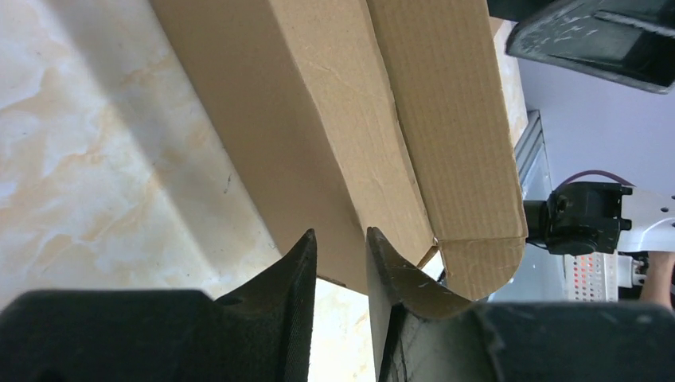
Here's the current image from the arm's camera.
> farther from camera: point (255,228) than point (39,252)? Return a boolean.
True
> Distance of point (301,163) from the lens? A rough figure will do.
It's about 17 cm away.
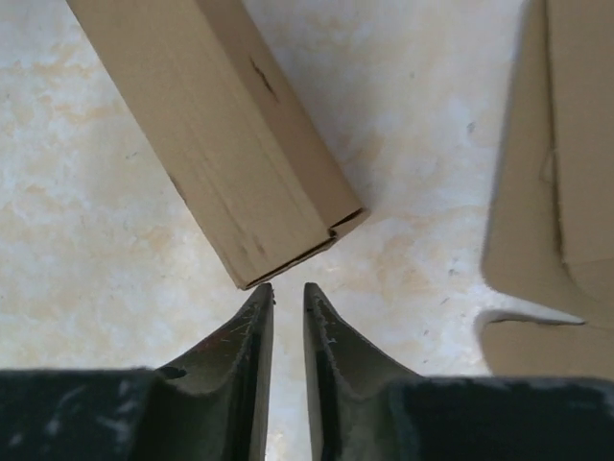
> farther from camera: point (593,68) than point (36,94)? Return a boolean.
False
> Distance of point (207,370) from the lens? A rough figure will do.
It's about 7 cm away.
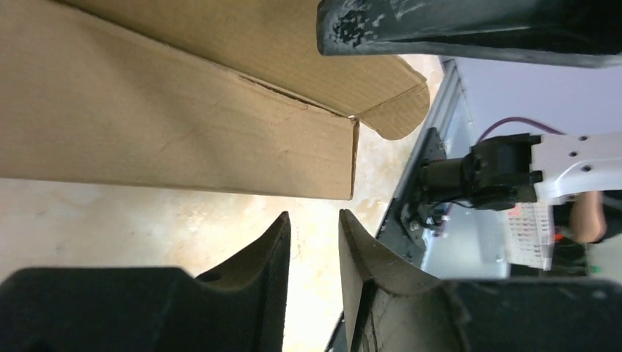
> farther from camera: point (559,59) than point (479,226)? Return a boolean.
False
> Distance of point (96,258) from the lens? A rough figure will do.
It's about 17 cm away.
